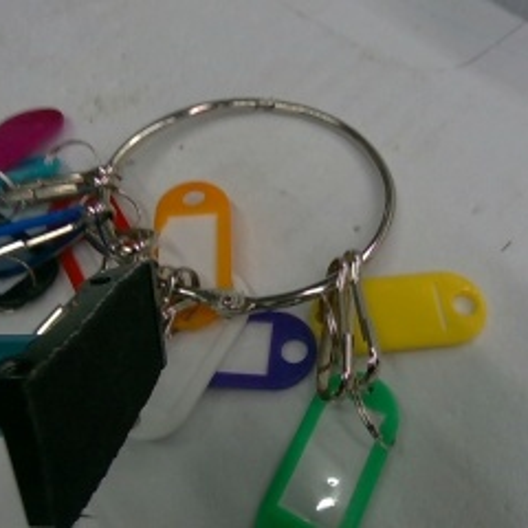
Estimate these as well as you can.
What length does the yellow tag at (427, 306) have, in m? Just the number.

0.032

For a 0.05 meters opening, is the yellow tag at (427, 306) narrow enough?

Yes

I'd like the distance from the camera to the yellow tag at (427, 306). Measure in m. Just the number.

0.130

